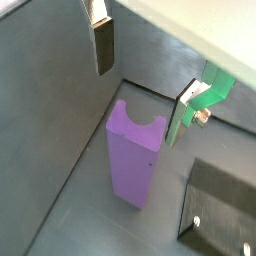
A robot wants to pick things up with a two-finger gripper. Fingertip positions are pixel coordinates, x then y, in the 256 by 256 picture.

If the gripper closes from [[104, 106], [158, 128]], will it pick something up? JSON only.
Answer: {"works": false, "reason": "finger_hits_object"}

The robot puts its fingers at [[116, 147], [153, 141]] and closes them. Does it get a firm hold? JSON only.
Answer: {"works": false, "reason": "too_narrow"}

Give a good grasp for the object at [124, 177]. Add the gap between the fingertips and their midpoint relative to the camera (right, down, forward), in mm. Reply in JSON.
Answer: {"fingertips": [[104, 133], [165, 158]], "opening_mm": 78, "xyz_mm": [11, 15, 193]}

